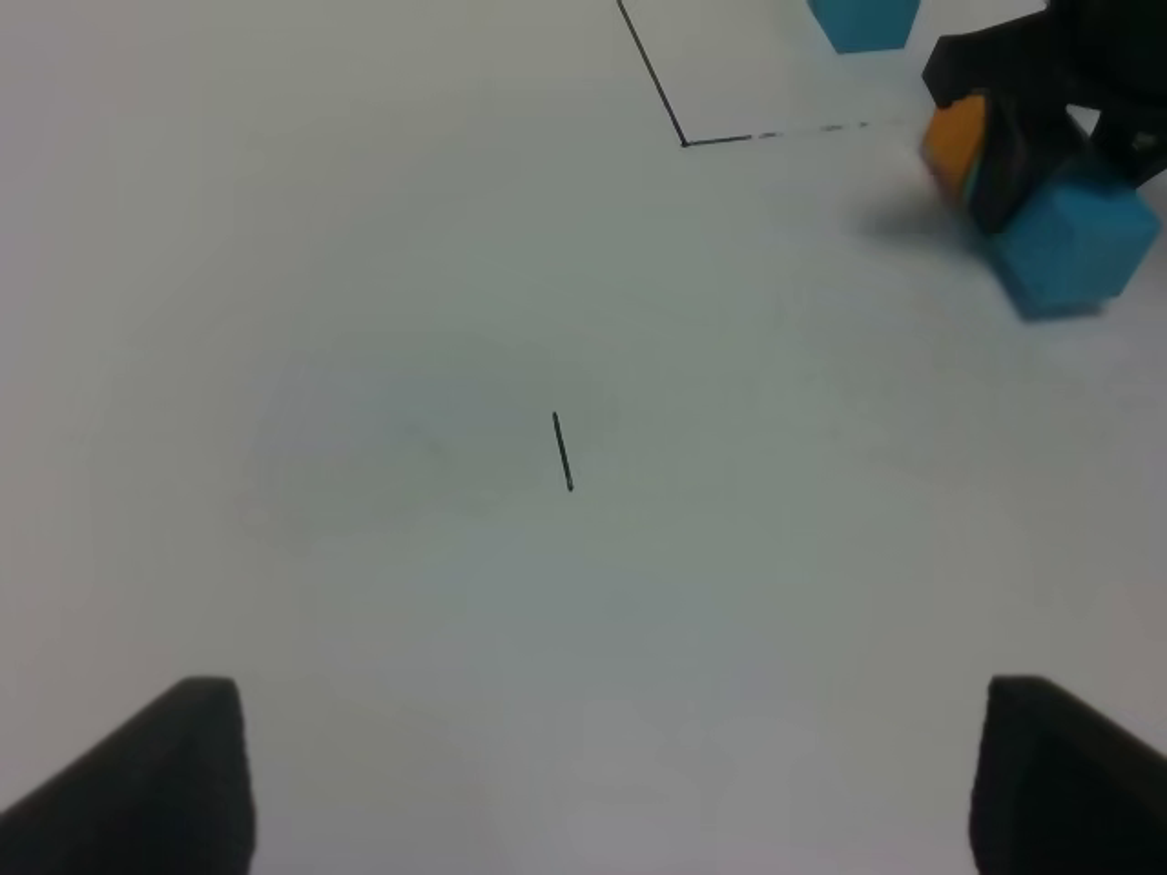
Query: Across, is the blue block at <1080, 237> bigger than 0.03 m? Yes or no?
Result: Yes.
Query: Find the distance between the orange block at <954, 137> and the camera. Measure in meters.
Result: Roughly 0.513 m.
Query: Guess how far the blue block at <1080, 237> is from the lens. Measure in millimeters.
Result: Roughly 447 mm.
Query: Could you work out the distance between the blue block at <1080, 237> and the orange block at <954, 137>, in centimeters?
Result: Roughly 9.2 cm.
